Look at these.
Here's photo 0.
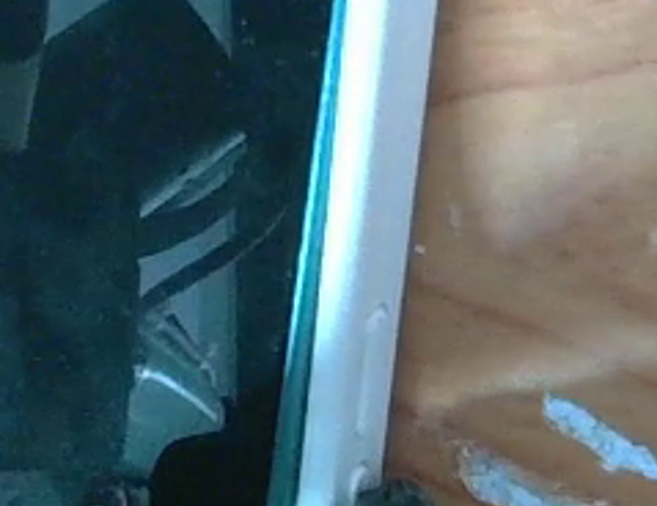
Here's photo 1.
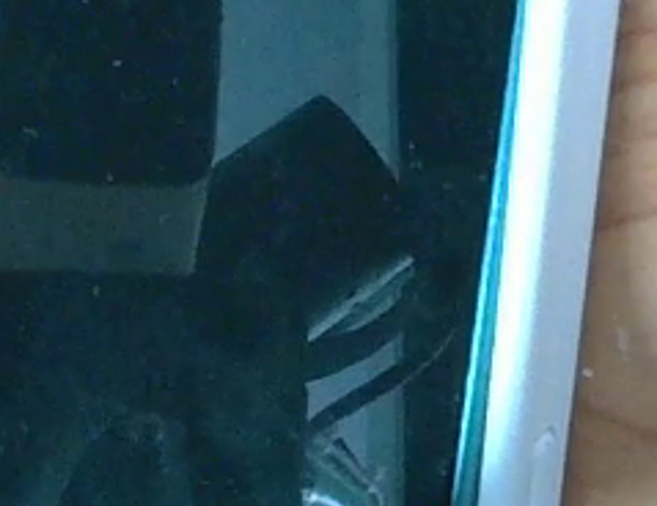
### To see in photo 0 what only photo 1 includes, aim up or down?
up

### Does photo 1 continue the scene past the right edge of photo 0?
no

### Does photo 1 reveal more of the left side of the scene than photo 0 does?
yes

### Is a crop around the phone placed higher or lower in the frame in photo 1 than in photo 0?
lower

